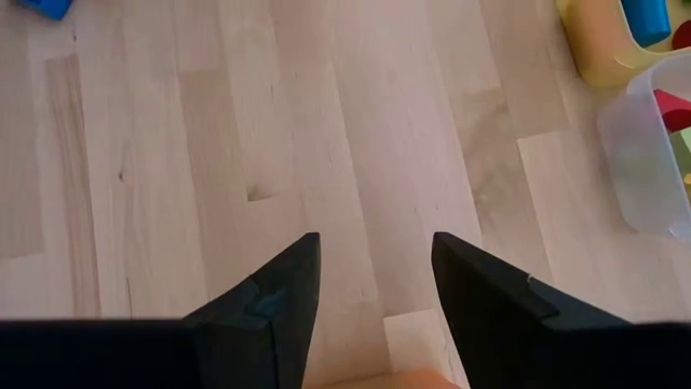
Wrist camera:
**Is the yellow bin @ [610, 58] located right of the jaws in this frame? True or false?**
True.

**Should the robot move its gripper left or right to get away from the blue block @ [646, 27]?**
Left.

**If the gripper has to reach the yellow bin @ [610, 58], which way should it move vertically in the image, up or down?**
Up.

